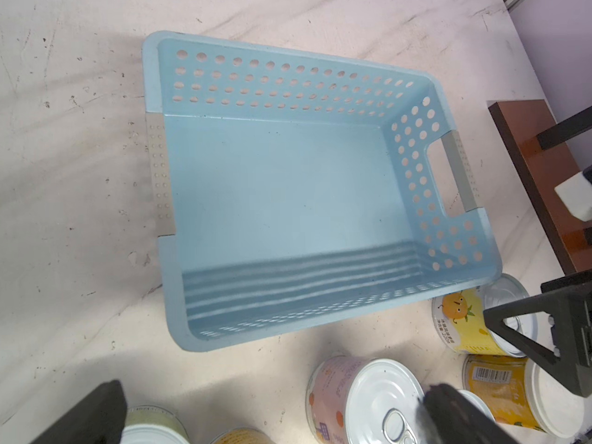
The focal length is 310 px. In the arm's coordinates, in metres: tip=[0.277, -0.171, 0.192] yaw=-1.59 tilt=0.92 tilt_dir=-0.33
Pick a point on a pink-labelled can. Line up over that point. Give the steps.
Pink-labelled can: at (364, 393)
Where the gripper would land: (196, 377)
Offset right in the image ≈ 0.114 m
Offset up in the image ≈ -0.011 m
Image right, in the arm's axes = (cos(yaw), sin(yaw)) = (cos(-1.59), sin(-1.59)) = (-0.019, -1.000)
Image up, in the arm's axes = (-sin(yaw), cos(yaw)) = (1.000, -0.019)
Move = offset right × image right + offset up × image up = 0.114 × (-0.019, -1.000) + (-0.011) × (1.000, -0.019) = (-0.013, -0.114) m
New position = tip + move = (0.277, -0.171) + (-0.013, -0.114) = (0.264, -0.285) m
Distance to move = √((-0.013)² + (-0.114)²) = 0.115 m
Lined up to begin with (within 0.02 m)? 0.115 ≥ 0.02, so no
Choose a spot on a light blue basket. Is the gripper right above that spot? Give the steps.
Light blue basket: at (318, 235)
Where the gripper would land: (196, 377)
Offset right in the image ≈ 0.111 m
Offset up in the image ≈ 0.123 m
Image right, in the arm's axes = (cos(yaw), sin(yaw)) = (cos(-1.59), sin(-1.59)) = (-0.019, -1.000)
Image up, in the arm's axes = (-sin(yaw), cos(yaw)) = (1.000, -0.019)
Move = offset right × image right + offset up × image up = 0.111 × (-0.019, -1.000) + 0.123 × (1.000, -0.019) = (0.121, -0.113) m
New position = tip + move = (0.277, -0.171) + (0.121, -0.113) = (0.398, -0.284) m
Distance to move = √(0.121² + (-0.113)²) = 0.166 m
Lined up (within 0.02 m)? 0.166 ≥ 0.02, so no
